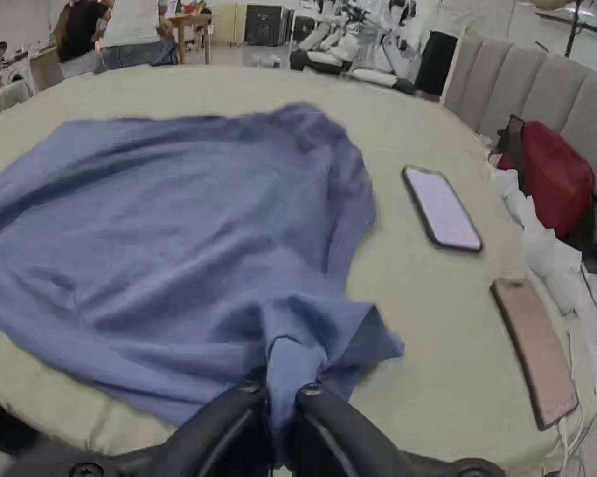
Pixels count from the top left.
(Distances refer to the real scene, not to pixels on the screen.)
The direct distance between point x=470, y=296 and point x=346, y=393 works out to 16.7 centimeters.
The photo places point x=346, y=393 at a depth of 14.7 centimeters.
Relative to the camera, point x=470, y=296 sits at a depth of 22.5 centimeters.
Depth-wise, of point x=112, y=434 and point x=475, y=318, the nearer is point x=112, y=434.
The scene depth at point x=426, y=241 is 27.4 centimeters.
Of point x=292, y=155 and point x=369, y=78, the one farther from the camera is point x=369, y=78.
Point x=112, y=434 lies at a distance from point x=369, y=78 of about 300.8 centimeters.
